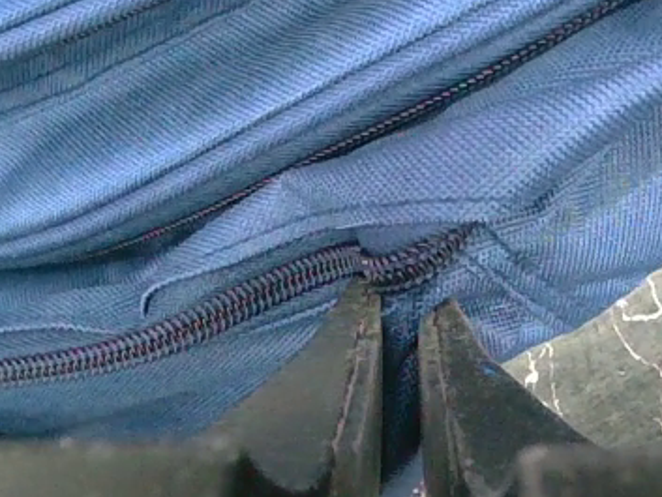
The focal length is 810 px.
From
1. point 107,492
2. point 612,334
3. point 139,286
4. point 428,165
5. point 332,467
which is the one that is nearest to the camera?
point 107,492

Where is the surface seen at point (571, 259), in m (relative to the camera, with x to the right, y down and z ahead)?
(0.044, 0.002, 0.144)

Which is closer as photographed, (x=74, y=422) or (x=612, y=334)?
(x=74, y=422)

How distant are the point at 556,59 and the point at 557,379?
200mm

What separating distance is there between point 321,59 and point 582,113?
4.5 centimetres

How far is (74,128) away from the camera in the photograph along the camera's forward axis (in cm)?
15.6

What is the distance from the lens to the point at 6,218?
0.539ft

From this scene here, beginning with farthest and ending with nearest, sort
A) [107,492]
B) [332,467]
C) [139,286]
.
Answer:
[139,286] > [332,467] > [107,492]

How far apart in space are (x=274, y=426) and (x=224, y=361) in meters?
0.074

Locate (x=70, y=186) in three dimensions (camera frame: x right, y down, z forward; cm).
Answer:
(-4.9, -1.2, 15.8)

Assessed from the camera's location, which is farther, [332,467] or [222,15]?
[222,15]

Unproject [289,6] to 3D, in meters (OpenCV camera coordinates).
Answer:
(-0.007, -0.042, 0.140)

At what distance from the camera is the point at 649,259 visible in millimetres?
148

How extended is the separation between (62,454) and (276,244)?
11.0cm

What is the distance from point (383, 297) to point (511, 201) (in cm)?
2.7

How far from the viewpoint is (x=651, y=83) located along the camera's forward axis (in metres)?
0.128

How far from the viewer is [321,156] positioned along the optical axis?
0.485ft

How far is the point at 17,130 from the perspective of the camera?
160mm

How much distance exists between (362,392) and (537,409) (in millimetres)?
21

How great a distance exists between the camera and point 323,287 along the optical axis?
14.5cm

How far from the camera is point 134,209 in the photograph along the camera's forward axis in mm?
155

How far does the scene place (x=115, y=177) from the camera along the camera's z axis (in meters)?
0.153

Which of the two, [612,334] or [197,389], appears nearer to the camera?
[197,389]
